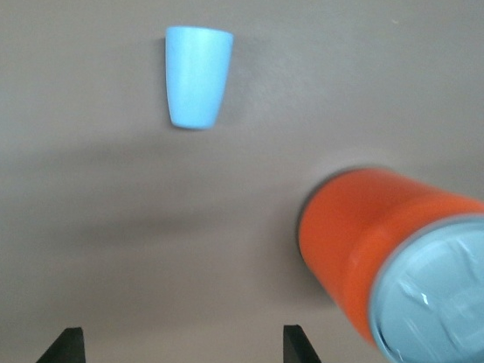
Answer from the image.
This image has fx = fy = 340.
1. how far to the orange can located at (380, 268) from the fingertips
218 mm
